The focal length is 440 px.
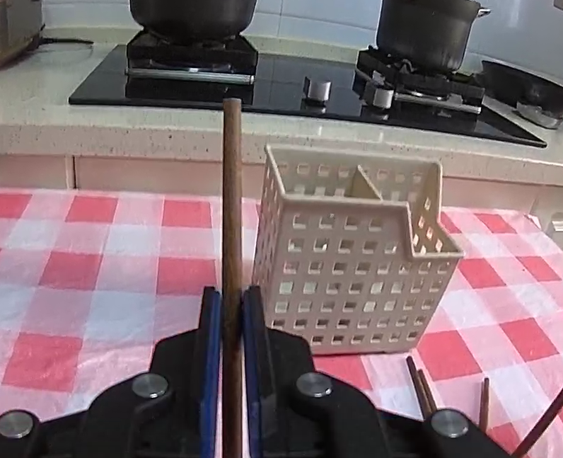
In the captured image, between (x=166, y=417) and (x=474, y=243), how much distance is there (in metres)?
0.56

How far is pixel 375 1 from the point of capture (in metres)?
1.00

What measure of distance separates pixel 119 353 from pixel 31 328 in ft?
0.27

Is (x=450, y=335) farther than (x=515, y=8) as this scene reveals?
No

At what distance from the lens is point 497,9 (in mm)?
1070

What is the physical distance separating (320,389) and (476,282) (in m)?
0.46

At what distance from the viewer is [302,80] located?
76.0cm

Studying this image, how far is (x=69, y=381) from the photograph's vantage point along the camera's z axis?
280 millimetres

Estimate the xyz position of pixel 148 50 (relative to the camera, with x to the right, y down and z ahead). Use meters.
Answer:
(-0.205, -0.280, 0.624)

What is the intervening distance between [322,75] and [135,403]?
2.708ft

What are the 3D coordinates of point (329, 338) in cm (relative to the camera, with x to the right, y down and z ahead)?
(3.9, 8.5, 33.4)

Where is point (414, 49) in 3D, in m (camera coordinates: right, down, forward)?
(0.256, -0.328, 0.742)

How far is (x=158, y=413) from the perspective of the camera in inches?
2.79

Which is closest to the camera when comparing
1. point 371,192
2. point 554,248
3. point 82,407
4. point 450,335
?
point 82,407

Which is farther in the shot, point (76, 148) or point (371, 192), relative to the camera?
point (76, 148)

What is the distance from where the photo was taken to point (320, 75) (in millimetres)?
817

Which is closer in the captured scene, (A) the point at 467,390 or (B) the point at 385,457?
(B) the point at 385,457

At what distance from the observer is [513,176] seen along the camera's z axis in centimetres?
61.4

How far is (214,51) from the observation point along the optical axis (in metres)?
0.66

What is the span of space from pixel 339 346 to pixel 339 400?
0.915 ft

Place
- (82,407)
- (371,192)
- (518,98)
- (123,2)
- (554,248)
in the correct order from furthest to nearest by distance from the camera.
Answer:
(518,98)
(123,2)
(554,248)
(371,192)
(82,407)

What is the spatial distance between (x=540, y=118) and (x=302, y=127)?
2.206ft

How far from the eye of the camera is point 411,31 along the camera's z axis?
0.73 meters
